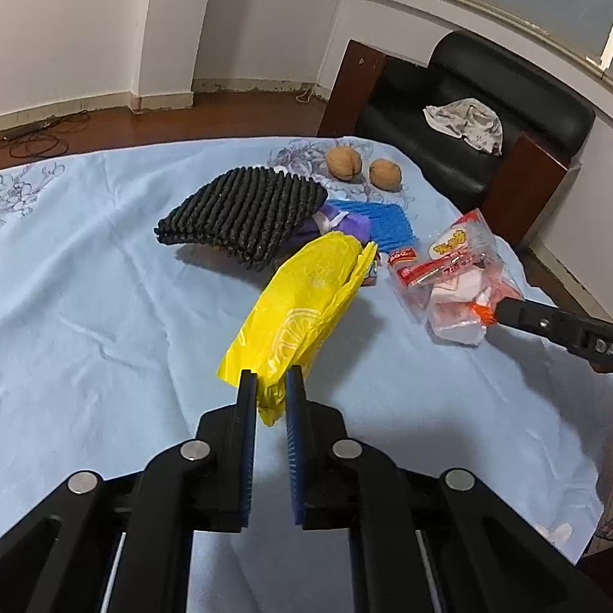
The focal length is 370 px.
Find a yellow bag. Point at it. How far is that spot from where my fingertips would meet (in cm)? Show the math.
Where the fingertips would meet: at (269, 380), depth ~ 13.1 cm
Yellow bag: at (313, 288), depth ~ 15.1 cm
Ahead = object depth - fingertip depth = 15.1 - 13.1 = 2.0 cm
Right of the fingertips ~ 1.8 cm
Down from the fingertips ~ -3.3 cm
Straight-line distance = sqrt(ahead**2 + right**2 + down**2) = sqrt(2.0**2 + 1.8**2 + (-3.3)**2) = 4.3 cm
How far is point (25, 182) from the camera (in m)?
0.238
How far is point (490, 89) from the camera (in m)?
1.183
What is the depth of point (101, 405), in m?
0.157
